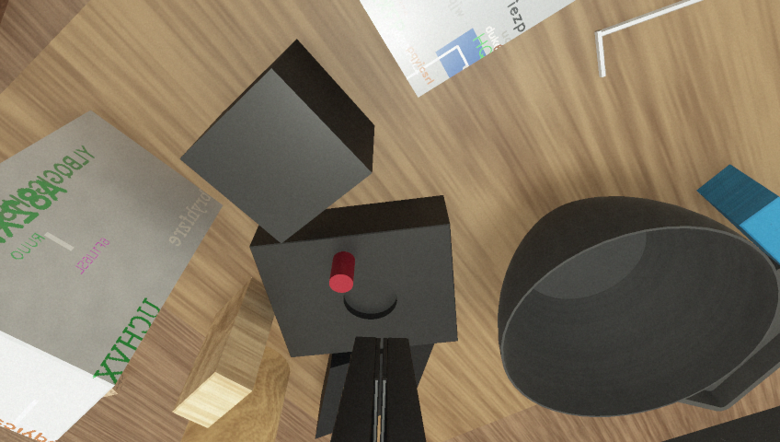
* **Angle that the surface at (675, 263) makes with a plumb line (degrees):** 29
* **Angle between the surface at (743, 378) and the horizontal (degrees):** 90
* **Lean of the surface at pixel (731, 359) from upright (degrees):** 4
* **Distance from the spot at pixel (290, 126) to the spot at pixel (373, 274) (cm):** 10
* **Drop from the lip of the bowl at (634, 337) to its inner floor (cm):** 7
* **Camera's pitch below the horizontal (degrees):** 57
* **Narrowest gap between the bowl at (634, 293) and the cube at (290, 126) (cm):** 9
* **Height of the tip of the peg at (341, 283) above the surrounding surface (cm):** 2
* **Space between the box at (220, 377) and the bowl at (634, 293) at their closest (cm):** 13
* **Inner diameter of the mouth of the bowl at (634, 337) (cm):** 13
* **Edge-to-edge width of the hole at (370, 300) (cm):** 3
